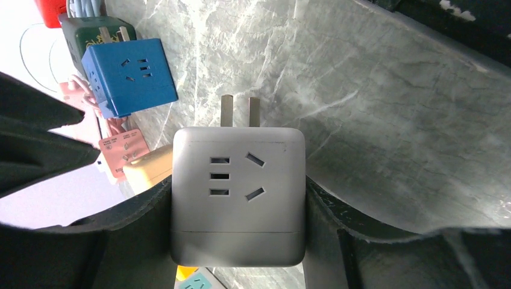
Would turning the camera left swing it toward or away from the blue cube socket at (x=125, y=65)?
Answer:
toward
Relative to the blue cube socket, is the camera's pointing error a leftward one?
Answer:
no
